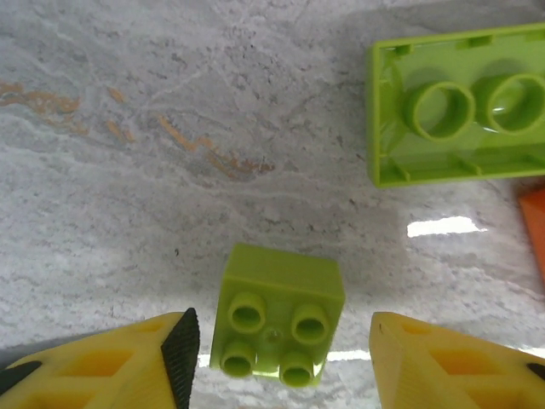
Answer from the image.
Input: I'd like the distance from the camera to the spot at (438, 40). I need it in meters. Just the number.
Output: 0.068
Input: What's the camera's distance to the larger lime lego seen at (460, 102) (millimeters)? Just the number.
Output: 75
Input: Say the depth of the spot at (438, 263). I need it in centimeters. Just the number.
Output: 10.0
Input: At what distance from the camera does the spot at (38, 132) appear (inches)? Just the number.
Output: 3.6
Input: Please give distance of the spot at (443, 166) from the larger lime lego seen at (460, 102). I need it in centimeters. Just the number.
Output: 1.5
